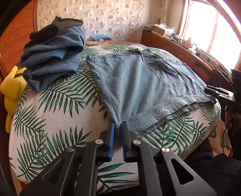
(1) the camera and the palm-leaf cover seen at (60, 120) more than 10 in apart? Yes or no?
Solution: No.
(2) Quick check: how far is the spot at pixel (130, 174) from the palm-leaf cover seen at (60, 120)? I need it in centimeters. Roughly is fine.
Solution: ~13 cm.
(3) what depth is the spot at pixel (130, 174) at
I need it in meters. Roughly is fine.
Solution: ~0.09 m.
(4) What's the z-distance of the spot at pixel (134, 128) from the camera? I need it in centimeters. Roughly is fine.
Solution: ~13 cm.
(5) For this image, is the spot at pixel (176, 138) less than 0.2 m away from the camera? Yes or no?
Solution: Yes.
